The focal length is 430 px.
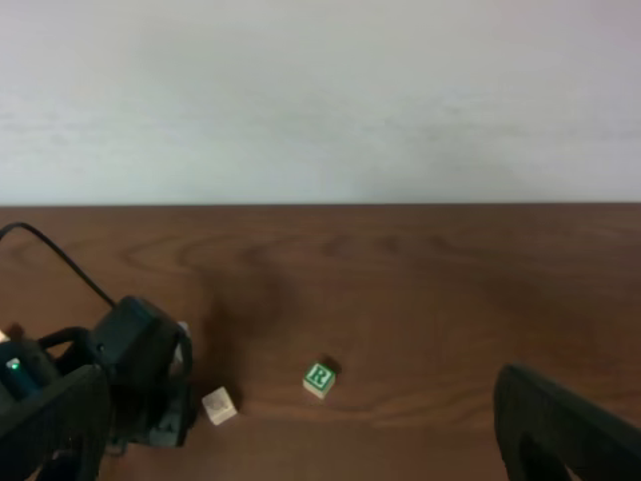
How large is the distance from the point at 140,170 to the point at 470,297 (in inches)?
22.38

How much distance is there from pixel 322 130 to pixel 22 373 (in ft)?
1.628

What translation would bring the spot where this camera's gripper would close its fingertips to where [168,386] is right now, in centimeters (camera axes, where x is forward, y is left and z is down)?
(34.6, 15.2, 11.8)

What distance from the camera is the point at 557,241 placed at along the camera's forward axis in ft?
2.258

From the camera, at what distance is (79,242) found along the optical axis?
710mm

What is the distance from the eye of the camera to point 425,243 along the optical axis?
2.267 feet

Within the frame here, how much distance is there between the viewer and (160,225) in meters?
0.726

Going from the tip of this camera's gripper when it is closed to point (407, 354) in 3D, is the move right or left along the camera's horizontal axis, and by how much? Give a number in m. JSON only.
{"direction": "right", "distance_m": 0.122}

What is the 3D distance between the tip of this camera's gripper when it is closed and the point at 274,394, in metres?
0.495

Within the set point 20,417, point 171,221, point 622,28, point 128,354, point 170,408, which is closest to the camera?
point 20,417

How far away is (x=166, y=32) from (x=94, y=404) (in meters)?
0.576

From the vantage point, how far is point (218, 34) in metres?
0.551

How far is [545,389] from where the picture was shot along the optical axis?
0.079 metres

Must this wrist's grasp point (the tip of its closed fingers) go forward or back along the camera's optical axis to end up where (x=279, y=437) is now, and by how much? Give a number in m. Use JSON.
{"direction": "forward", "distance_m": 0.435}

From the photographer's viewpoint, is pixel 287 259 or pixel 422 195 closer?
pixel 287 259

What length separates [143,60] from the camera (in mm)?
580

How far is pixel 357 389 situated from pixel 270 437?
124 mm

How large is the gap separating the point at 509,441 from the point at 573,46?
0.608m

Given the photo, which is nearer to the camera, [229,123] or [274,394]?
[274,394]

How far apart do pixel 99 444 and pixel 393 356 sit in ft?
1.733

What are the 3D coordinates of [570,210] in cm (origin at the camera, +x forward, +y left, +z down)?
(72.3, -40.4, -4.9)

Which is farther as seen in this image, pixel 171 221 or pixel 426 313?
pixel 171 221

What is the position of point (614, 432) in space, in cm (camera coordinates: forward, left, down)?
(6.6, -4.4, 2.8)

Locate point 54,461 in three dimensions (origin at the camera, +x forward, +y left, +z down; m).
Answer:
(0.080, 0.052, 0.043)

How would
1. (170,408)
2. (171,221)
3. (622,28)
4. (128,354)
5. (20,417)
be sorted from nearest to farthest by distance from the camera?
(20,417), (128,354), (170,408), (622,28), (171,221)

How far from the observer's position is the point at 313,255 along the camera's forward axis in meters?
0.682

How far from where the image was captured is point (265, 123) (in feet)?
2.135
